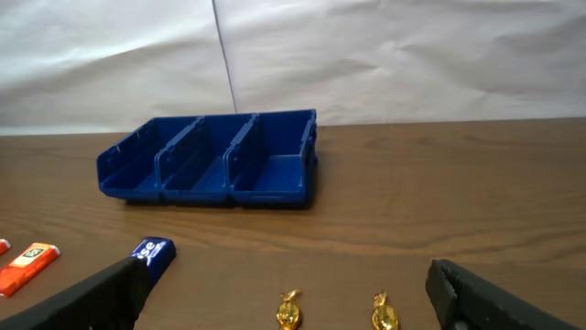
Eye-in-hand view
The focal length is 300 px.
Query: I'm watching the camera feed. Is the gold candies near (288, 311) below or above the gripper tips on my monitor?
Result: The gold candies near (288, 311) appears below the gripper tips in the image.
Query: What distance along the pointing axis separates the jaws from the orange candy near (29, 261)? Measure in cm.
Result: 17.4 centimeters more.
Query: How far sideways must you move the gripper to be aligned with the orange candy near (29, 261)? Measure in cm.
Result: Roughly 30.8 centimeters left for the orange candy near (29, 261).
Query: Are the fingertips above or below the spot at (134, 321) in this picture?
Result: The fingertips appear above the spot at (134, 321) in the picture.
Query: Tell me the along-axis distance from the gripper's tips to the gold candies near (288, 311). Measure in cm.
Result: 9.7 centimeters along the approach axis.
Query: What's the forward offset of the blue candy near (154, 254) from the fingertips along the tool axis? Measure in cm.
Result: The blue candy near (154, 254) is 16.3 centimeters ahead.
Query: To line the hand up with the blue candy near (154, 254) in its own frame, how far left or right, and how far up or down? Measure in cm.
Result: The sideways and vertical offset from the gripper's axis to the blue candy near (154, 254) is 15.1 centimeters left and 16.1 centimeters down.
